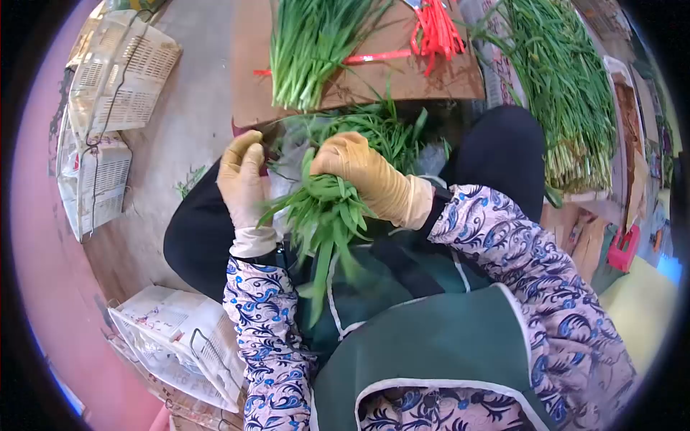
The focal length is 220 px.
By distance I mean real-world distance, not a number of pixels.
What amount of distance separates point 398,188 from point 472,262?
0.162m

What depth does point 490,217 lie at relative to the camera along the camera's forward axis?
0.221 m

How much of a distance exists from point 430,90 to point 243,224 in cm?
44.1

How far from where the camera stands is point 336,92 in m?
0.413

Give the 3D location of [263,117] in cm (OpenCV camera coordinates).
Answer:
(-18.8, -19.6, 42.6)

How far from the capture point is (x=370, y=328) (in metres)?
0.195

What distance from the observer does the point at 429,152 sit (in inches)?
22.13

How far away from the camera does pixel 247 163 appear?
247 mm

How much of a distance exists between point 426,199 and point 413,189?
20mm

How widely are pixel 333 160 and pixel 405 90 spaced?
0.303 meters

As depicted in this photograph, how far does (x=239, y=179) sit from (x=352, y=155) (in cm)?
13.6

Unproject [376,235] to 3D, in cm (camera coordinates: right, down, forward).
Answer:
(4.8, 5.0, 40.3)

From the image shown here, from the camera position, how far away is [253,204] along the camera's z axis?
24.3 centimetres

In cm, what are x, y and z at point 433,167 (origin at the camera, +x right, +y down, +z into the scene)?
(21.1, -10.4, 53.3)

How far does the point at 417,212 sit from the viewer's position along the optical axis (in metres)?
0.246

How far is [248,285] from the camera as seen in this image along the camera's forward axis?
23.7cm

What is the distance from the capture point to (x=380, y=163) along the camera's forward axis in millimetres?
237
